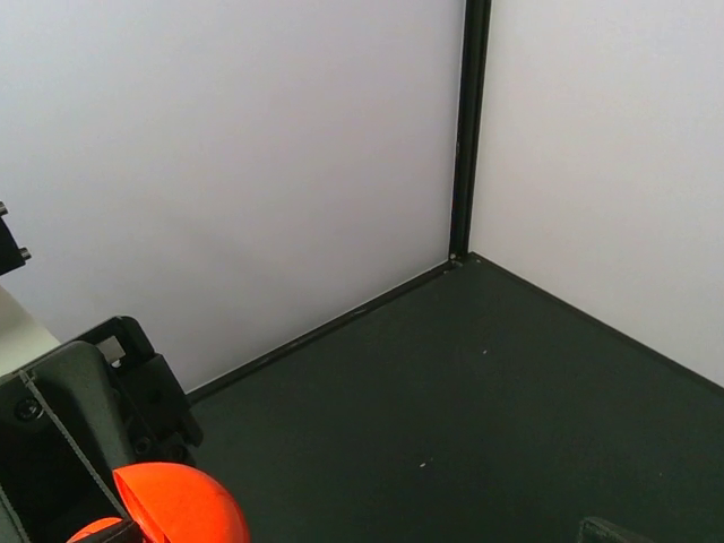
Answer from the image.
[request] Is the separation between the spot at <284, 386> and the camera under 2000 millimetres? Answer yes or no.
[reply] Yes.
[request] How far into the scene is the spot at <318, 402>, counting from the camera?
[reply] 700 millimetres.
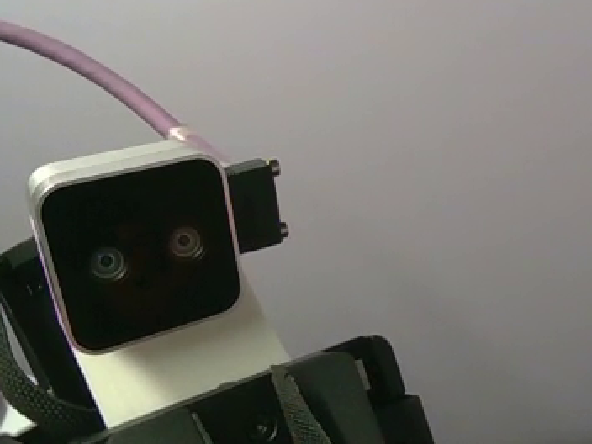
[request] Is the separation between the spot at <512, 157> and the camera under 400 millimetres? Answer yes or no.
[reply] No.
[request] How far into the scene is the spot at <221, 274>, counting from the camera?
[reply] 188 millimetres.
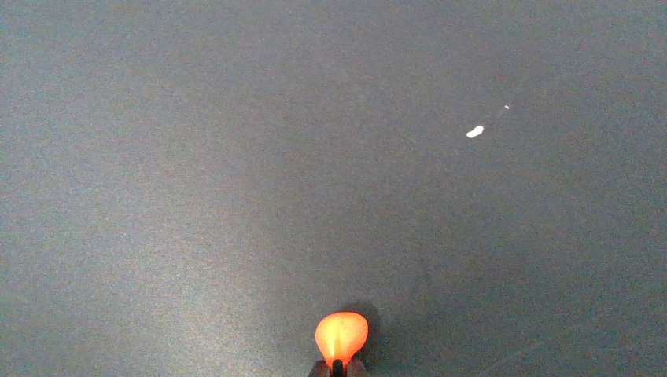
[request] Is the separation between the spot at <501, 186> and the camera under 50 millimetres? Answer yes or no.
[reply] No.
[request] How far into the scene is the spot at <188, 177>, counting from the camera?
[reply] 131 millimetres.
